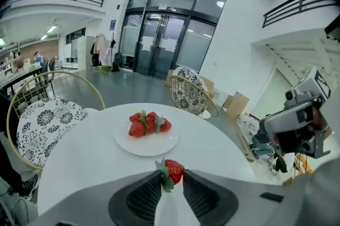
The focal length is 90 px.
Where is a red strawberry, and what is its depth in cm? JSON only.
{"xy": [172, 170], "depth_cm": 10.3}
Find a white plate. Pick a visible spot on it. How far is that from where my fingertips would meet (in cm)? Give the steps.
Where the fingertips would meet: at (176, 168), depth ≈ 11.0 cm
White plate: at (146, 144), depth ≈ 17.7 cm
Forward = object depth - fingertip depth = 17.7 - 11.0 = 6.7 cm
Right of the fingertips ≈ -5.7 cm
Down from the fingertips ≈ -1.8 cm
Distance = sqrt(forward^2 + right^2 + down^2) = sqrt(6.7^2 + (-5.7)^2 + (-1.8)^2) = 9.0 cm
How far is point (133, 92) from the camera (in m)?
2.139
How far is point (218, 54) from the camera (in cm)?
216.6
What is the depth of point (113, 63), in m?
2.818
